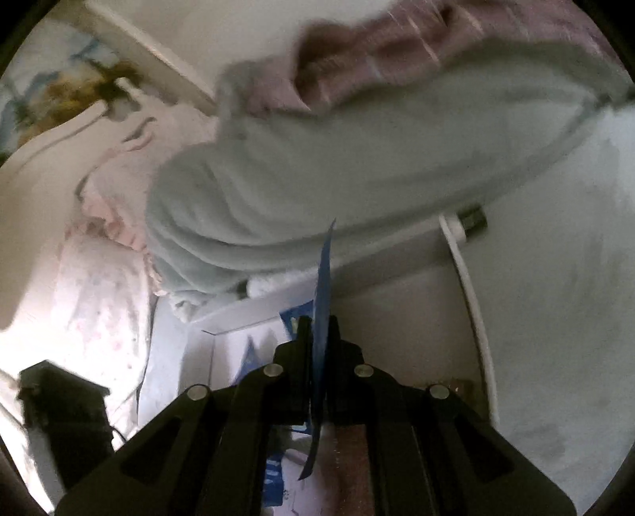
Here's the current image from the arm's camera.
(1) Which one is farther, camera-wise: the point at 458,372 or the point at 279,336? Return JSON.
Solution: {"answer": "point at 279,336"}
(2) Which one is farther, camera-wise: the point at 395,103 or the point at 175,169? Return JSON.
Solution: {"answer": "point at 175,169"}
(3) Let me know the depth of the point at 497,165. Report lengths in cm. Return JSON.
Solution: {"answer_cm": 12.3}
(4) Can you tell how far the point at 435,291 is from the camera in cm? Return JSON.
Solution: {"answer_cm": 13.6}
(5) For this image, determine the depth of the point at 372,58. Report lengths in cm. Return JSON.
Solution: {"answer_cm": 12.4}
